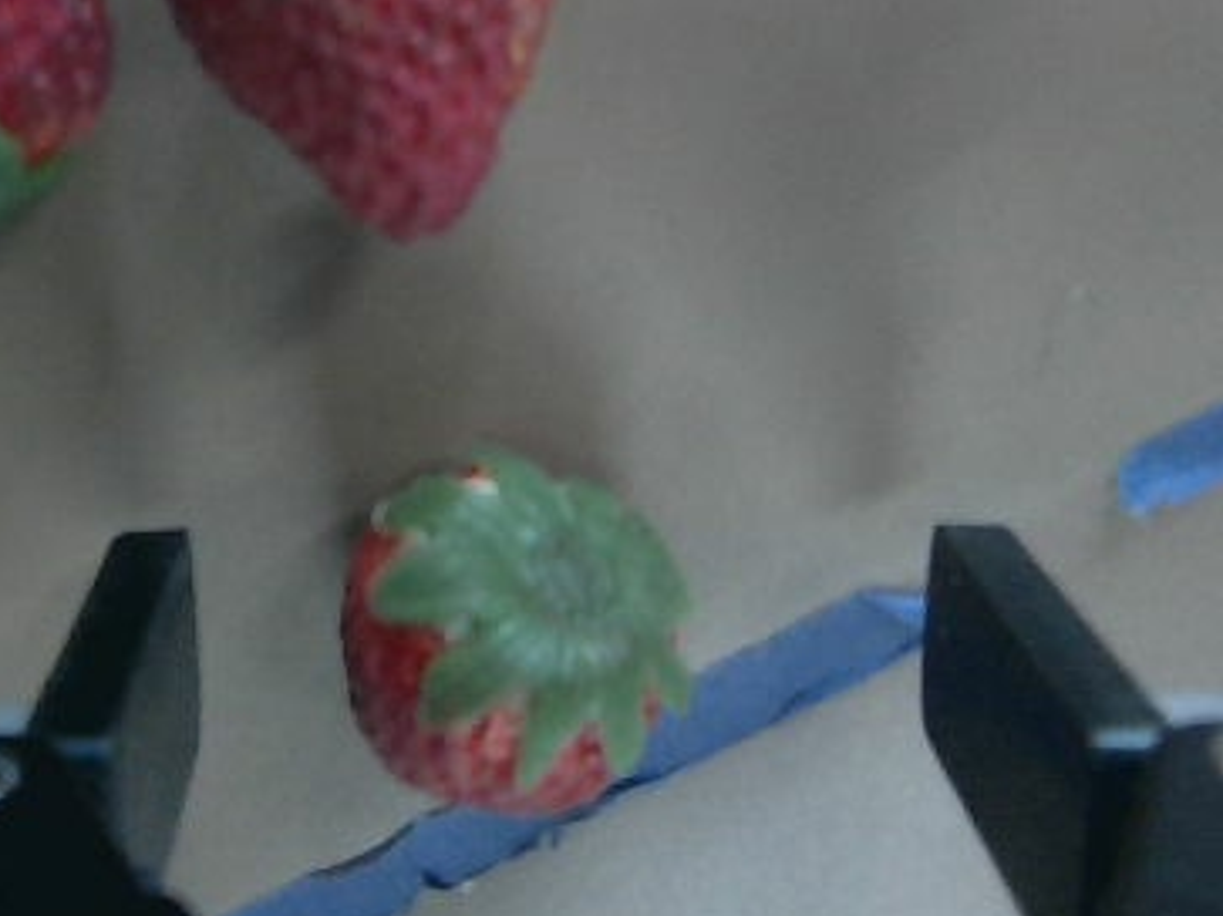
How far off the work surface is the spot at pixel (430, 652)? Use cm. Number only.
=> 2.6
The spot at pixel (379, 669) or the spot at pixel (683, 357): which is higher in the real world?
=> spot at pixel (379, 669)
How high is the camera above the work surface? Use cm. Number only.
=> 14.2
